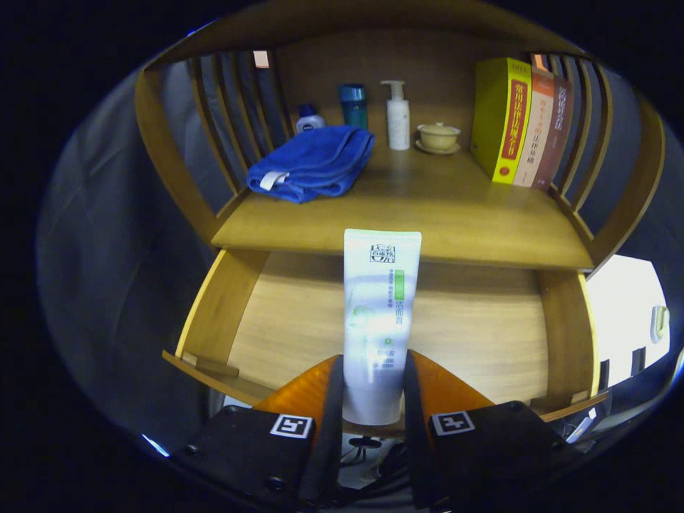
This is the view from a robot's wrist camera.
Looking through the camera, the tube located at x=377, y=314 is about 116 millimeters away.
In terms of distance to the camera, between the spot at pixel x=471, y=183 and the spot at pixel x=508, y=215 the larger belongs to the spot at pixel x=471, y=183.
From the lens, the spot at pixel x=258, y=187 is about 343 millimeters away.
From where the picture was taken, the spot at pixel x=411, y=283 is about 114 millimeters away.
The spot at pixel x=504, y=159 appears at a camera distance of 272 millimeters.
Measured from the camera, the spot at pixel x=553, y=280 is 253 millimeters away.
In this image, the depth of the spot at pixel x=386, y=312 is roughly 115 millimeters.
